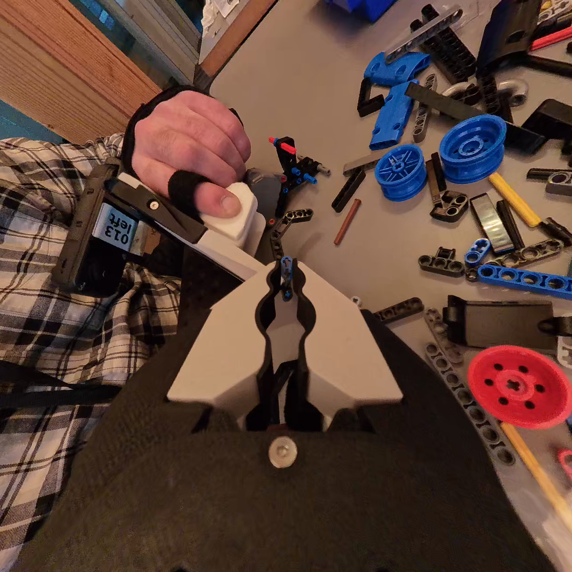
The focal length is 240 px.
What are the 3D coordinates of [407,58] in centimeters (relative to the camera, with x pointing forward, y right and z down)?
(19.9, 10.1, -18.8)

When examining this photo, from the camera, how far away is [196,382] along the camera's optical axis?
6.7 cm

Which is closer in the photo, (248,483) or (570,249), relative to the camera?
(248,483)

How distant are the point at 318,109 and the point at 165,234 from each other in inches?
8.64

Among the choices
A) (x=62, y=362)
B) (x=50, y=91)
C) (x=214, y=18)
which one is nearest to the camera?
(x=62, y=362)

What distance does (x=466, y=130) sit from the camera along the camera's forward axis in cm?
14.5

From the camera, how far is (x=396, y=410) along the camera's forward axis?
0.061 meters

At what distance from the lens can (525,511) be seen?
95mm

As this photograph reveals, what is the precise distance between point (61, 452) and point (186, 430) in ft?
0.821

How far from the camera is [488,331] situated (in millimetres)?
119

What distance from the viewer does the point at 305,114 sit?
282mm

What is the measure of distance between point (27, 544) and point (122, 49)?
4.928 meters

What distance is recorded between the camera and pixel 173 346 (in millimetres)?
78

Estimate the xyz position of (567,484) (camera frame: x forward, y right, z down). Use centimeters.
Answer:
(9.1, 10.7, 7.5)

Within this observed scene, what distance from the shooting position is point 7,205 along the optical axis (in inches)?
10.24

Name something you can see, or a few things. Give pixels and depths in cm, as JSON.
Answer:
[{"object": "grey table", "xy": [309, 77], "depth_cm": 30.3}, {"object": "red wheel", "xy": [515, 386], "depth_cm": 10.5}, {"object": "small blue link", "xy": [286, 272], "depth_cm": 14.5}, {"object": "partial build", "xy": [290, 173], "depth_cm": 23.0}]

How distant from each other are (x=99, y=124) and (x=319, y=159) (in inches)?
22.15

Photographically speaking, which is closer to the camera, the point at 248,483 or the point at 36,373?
the point at 248,483
